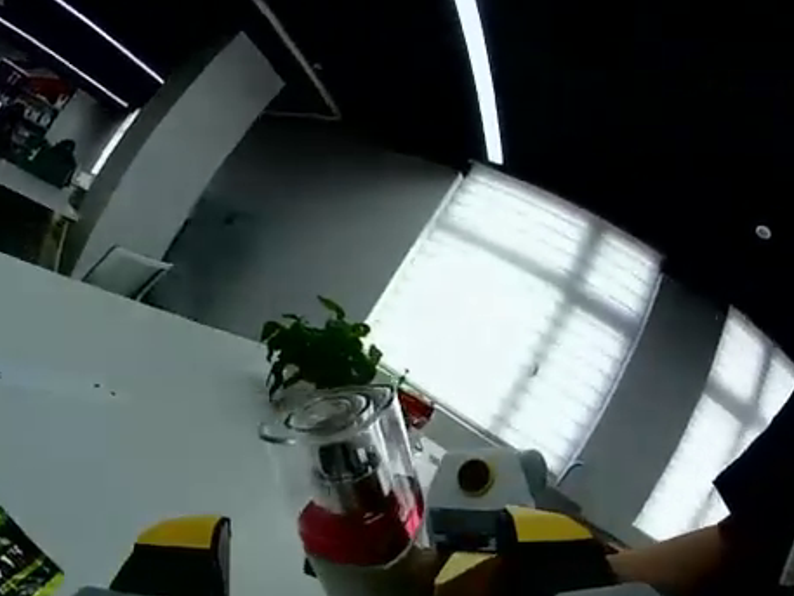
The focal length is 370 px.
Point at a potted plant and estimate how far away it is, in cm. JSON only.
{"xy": [322, 348], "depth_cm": 101.1}
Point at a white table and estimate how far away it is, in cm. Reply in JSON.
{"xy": [63, 417], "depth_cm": 37.7}
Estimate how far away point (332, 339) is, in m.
1.034
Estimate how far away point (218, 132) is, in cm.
245.4
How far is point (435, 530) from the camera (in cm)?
22.9
